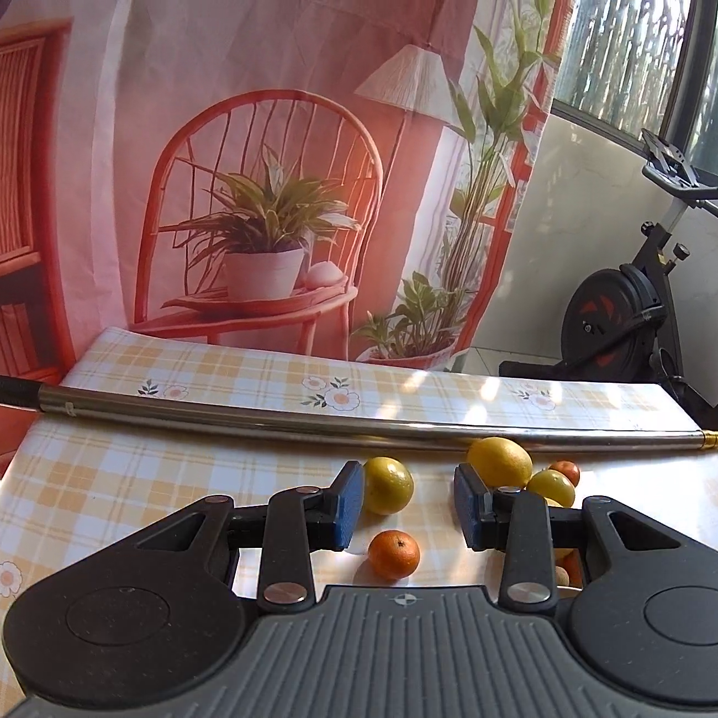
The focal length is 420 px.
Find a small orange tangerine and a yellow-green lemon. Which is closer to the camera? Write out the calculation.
Small orange tangerine: pixel (394, 554), depth ≈ 27.0 cm
Yellow-green lemon: pixel (388, 485), depth ≈ 31.0 cm
Depths: 27.0 < 31.0
Closer: small orange tangerine
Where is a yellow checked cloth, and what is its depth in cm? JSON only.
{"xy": [138, 475], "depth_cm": 28.9}
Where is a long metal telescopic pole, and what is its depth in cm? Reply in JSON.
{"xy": [332, 423], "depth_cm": 37.0}
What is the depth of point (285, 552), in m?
0.072
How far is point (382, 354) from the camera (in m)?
0.964
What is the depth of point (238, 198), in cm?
51.0
